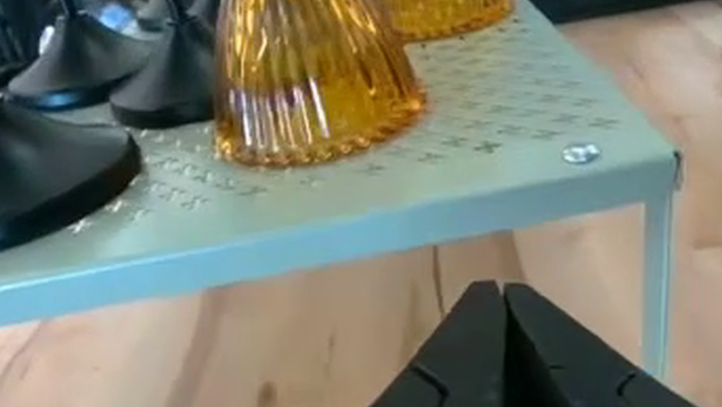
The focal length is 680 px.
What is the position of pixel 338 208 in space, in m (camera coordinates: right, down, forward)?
(-0.005, 0.001, 0.176)

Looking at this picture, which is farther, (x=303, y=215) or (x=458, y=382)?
(x=303, y=215)

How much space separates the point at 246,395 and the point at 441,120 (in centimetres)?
17.9

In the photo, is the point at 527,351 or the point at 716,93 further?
the point at 716,93

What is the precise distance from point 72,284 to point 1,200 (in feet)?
0.109

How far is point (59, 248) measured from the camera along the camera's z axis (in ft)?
0.611

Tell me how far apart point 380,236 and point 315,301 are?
0.201 meters

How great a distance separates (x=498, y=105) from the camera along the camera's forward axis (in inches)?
8.25

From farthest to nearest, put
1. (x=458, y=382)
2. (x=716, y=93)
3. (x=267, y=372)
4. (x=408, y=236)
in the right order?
(x=716, y=93), (x=267, y=372), (x=408, y=236), (x=458, y=382)

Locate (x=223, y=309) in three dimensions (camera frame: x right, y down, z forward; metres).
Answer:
(-0.073, 0.057, 0.379)

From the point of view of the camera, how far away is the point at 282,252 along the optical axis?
0.174 m

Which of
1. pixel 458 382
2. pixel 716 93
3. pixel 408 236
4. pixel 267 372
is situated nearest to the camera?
pixel 458 382

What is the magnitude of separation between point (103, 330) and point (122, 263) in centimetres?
23.3

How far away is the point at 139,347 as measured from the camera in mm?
369

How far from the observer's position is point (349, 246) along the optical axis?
0.173 metres

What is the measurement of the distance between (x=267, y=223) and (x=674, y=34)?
50.5cm

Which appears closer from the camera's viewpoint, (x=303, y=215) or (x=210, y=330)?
(x=303, y=215)

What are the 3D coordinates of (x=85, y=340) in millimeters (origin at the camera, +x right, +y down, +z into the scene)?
(-146, 73, 382)

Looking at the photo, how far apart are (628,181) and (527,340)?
0.328ft

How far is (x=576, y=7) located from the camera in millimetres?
678

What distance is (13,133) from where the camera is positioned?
0.199 m

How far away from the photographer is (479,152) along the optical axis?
186 millimetres

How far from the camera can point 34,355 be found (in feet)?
1.250
